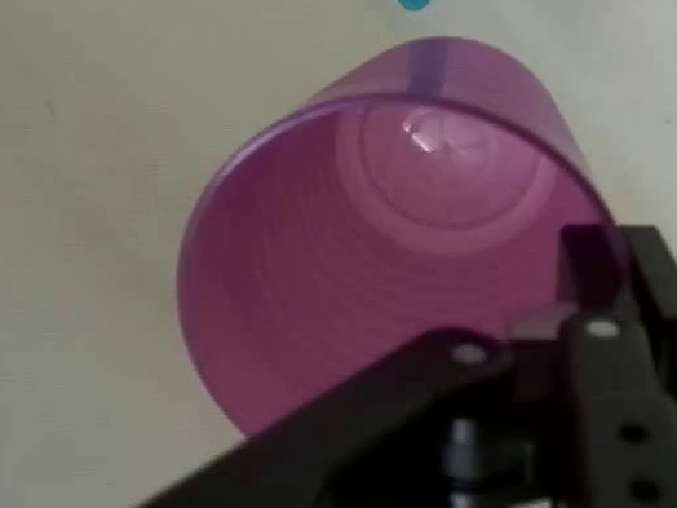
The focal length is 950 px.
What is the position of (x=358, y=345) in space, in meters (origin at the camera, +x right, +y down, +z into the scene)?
(0.005, 0.019, 0.203)

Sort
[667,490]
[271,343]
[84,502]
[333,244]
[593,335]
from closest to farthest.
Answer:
[667,490] < [593,335] < [271,343] < [333,244] < [84,502]

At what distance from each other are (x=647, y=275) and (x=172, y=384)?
285 millimetres

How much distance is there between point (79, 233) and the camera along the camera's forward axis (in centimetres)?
37.6

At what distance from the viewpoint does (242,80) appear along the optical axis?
13.68 inches

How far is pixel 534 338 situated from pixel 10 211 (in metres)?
0.286

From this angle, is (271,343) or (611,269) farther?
(271,343)

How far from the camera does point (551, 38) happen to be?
0.334m

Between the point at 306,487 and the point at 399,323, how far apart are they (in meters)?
0.115

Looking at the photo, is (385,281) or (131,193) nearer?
(385,281)

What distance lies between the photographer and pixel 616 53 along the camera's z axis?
0.335 meters

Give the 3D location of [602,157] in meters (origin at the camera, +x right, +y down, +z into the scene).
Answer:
(0.101, -0.037, 0.352)

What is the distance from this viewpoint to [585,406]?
10.2 centimetres

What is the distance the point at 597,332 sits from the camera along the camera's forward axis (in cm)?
12.4

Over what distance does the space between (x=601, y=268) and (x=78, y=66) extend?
253mm

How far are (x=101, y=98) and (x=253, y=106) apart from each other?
0.055 metres

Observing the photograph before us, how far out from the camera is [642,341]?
0.123 meters

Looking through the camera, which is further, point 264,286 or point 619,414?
point 264,286

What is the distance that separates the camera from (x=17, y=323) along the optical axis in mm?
393

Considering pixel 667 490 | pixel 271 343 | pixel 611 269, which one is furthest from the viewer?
pixel 271 343

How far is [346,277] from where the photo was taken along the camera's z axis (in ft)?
0.699

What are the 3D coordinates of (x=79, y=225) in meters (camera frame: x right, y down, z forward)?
(-0.098, -0.011, 0.375)

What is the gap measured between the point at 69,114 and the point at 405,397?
0.276 meters
